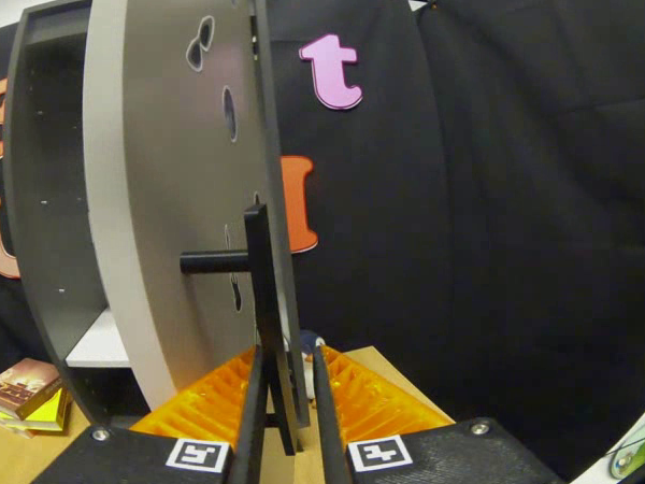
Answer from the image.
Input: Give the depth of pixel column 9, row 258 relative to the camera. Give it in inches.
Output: 27.0 in
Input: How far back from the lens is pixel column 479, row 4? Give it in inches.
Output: 29.3 in
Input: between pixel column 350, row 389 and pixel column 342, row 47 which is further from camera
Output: Pixel column 342, row 47
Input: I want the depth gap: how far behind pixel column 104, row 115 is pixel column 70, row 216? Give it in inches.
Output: 17.2 in
